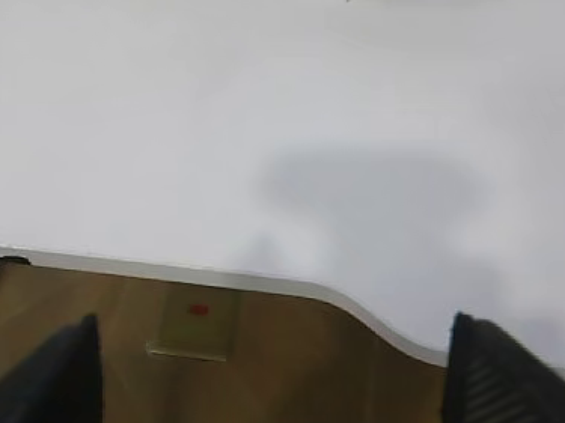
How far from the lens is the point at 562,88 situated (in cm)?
37.4

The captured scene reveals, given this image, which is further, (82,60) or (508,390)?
(82,60)

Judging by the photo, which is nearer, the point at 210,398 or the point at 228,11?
the point at 228,11

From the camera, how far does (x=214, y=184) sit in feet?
1.192

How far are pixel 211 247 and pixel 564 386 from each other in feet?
0.849

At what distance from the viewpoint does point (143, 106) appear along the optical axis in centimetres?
39.5

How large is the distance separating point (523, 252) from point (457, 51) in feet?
0.399

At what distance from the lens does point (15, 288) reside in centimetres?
129.0

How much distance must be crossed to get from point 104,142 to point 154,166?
0.107 ft

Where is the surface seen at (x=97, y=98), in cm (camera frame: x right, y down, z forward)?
(-10.0, -6.1, 40.1)

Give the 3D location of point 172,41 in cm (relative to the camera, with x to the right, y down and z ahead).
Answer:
(-6.2, -9.6, 41.7)

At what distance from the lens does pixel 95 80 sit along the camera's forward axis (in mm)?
407

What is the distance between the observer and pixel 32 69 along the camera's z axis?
1.364 feet

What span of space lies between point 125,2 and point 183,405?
2.731 ft

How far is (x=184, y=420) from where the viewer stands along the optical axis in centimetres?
113.7

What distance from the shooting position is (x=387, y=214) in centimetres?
34.5

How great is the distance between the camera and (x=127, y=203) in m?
0.363

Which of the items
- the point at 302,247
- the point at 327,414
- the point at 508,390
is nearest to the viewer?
the point at 508,390

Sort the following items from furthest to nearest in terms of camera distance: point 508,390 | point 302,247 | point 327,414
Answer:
point 327,414, point 302,247, point 508,390

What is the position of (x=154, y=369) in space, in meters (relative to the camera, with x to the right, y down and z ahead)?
(-0.206, 0.254, 1.186)

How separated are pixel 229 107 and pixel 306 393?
828 mm

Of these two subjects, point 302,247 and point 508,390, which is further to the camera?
point 302,247

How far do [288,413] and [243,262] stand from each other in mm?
841
